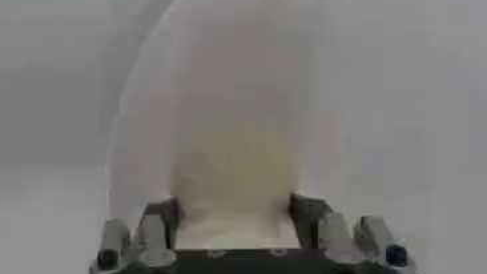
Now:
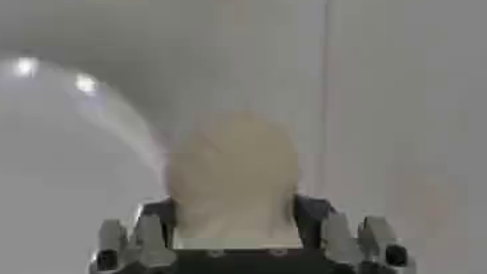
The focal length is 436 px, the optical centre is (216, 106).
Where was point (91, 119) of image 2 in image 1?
[475, 13]
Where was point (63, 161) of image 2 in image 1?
[431, 76]
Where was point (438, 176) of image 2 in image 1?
out of view
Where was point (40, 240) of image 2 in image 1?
[400, 186]
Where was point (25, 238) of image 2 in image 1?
[382, 183]
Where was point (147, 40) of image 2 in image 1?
out of view
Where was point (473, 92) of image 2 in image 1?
out of view
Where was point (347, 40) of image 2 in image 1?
out of view
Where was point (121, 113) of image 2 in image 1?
out of view
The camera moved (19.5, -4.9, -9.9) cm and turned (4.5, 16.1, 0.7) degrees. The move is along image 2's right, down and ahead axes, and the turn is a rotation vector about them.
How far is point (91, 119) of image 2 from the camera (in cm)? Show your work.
In image 1: (475, 13)
Lens distortion: small
Corrected for the turn = (475, 13) rotated by (-4.5, -16.1, -0.7) degrees = (327, 55)
Disparity in x = 327 - 91 = 236 px
Pixels from centre = 327 - 216 = 111 px
Depth = (focal length * move right - pixels from centre * move ahead) / disparity = (436 * 19.5 - 111 * (-9.9)) / 236 = (8502 - (-1098.9)) / 236 = 9600.9 / 236 = 40.7 cm
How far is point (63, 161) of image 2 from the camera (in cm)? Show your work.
In image 1: (431, 76)
Lens distortion: small
Corrected for the turn = (431, 76) rotated by (-4.5, -16.1, -0.7) degrees = (294, 110)
Disparity in x = 294 - 63 = 231 px
Pixels from centre = 294 - 216 = 78 px
Depth = (focal length * move right - pixels from centre * move ahead) / disparity = (436 * 19.5 - 78 * (-9.9)) / 231 = (8502 - (-772.2)) / 231 = 9274.2 / 231 = 40.1 cm
